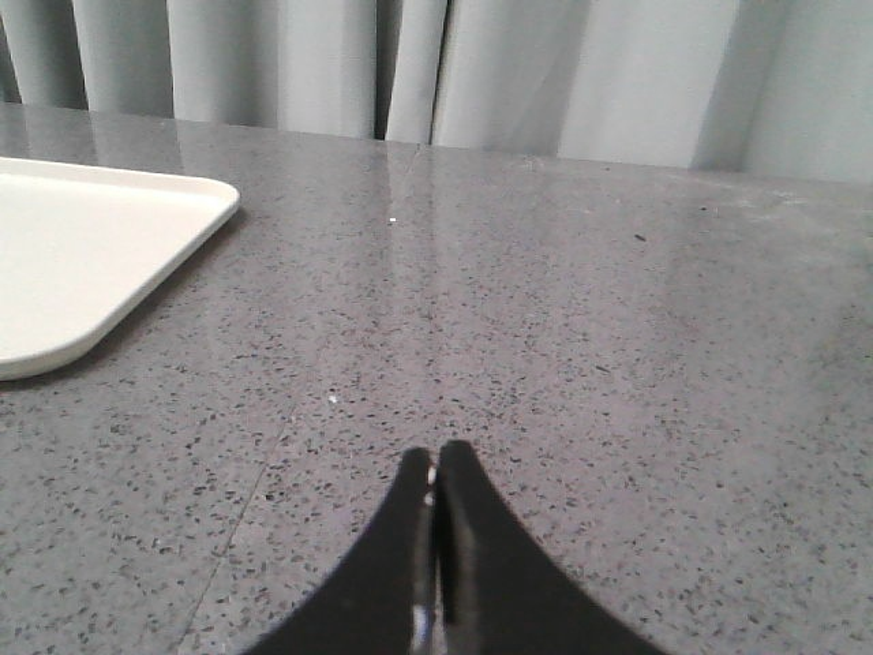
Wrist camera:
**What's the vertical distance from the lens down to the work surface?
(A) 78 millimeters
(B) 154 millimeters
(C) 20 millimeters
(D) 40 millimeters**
(B)

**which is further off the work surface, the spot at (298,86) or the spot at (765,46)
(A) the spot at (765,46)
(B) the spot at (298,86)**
(A)

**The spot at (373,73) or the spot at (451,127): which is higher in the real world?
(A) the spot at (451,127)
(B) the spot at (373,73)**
(B)

